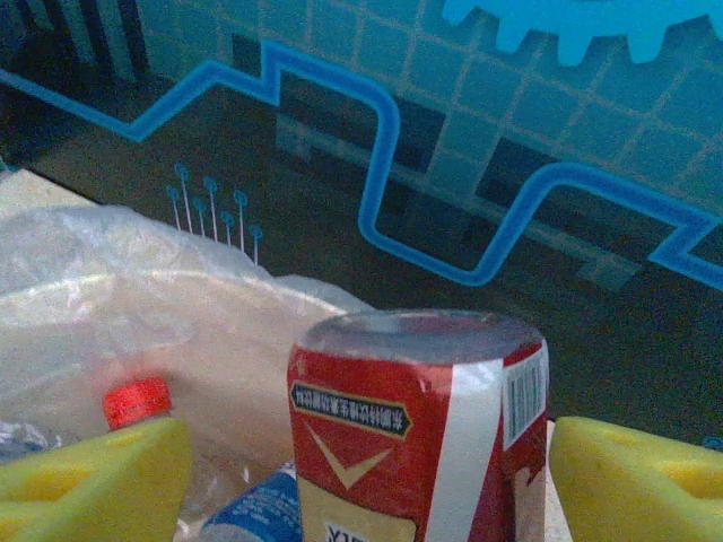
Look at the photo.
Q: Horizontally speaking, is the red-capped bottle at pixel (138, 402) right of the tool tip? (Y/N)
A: N.
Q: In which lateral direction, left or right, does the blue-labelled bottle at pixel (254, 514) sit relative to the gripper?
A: Left.
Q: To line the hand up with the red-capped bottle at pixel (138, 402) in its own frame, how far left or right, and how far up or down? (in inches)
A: 4.4 in to the left; 3.1 in down.
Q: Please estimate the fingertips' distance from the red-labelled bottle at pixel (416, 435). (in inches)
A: 0.8 in.
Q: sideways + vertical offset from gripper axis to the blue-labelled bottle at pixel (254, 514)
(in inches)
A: 1.7 in to the left; 3.2 in down.
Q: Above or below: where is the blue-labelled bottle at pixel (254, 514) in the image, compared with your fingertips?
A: Below.
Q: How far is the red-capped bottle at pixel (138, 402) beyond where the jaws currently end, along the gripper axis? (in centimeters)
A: 9.6 cm.
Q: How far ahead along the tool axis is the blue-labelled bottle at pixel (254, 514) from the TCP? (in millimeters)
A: 40 mm.
